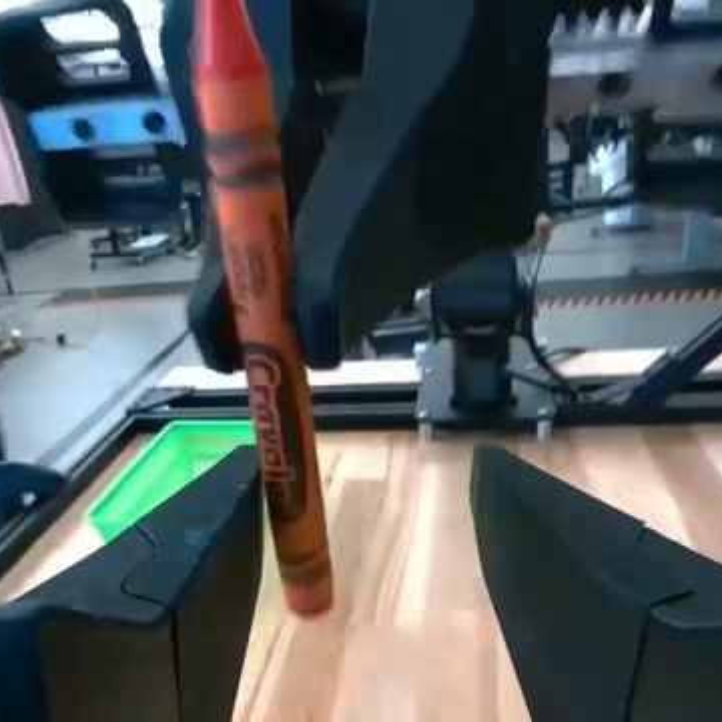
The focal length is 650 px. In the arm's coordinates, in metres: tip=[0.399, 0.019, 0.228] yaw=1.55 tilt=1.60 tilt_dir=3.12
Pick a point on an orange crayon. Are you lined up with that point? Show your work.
Orange crayon: pixel (259, 319)
Going straight down, the gripper lands at: (377, 479)
Gap right in the image ≈ -0.013 m
Gap up in the image ≈ -0.017 m (as if seen from straight overhead; perspective puts the point's pixel above the landing spot)
Image right, in the arm's axes = (cos(yaw), sin(yaw)) = (cos(1.55), sin(1.55)) = (0.021, 1.000)
Image up, in the arm's axes = (-sin(yaw), cos(yaw)) = (-1.000, 0.021)
Move = gap right · image right + gap up · image up = -0.013 · (0.021, 1.000) + (-0.017) · (-1.000, 0.021) = (0.017, -0.013) m
Goal = tip + move = (0.399, 0.019) + (0.017, -0.013) = (0.416, 0.006) m
Distance to move = √(0.017² + (-0.013)²) = 0.021 m
Lined up (within 0.02 m)? 0.021 ≥ 0.02, so no
